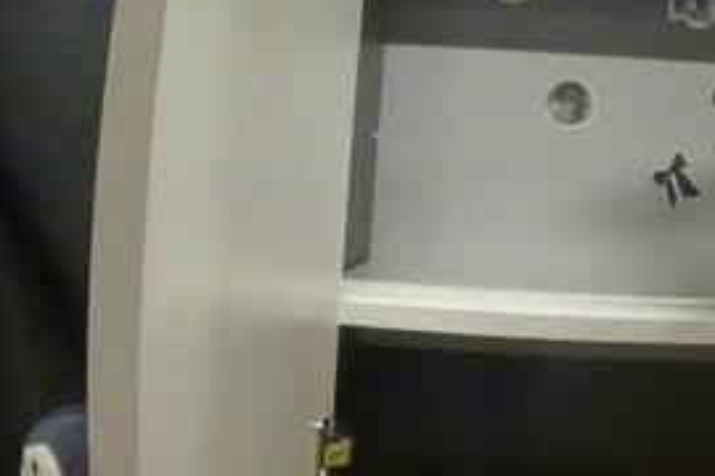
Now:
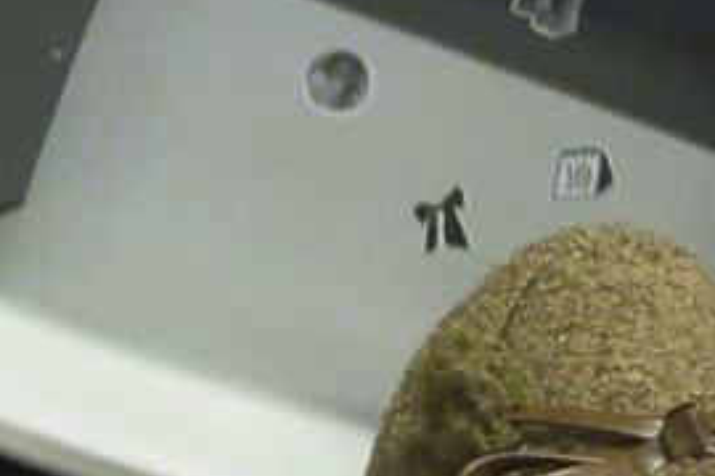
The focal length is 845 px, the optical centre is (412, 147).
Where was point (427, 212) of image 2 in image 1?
[662, 177]
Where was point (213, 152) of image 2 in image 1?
[501, 178]
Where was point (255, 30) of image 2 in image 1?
[499, 85]
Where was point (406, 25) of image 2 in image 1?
[601, 50]
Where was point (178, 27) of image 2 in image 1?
[444, 100]
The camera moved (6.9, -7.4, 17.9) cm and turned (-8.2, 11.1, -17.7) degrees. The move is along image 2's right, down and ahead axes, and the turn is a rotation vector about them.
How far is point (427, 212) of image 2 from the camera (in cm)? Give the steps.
Match in image 1: (662, 177)
Lens distortion: too large to triangulate
Estimated depth ≈ 54.5 cm
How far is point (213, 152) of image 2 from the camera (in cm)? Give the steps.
Match in image 1: (501, 178)
Lens distortion: small
Without the rotation = (501, 178) rotated by (8.2, -11.1, 17.7) degrees = (344, 59)
Shift in x = 344 - 213 = 131 px
Pixels from centre = 344 - 412 = -68 px
Depth = (focal length * move right - pixels from centre * move ahead) / shift = (845 * 6.9 - (-68) * 17.9) / 131 = (5830.5 - (-1217.2)) / 131 = 7047.7 / 131 = 53.8 cm
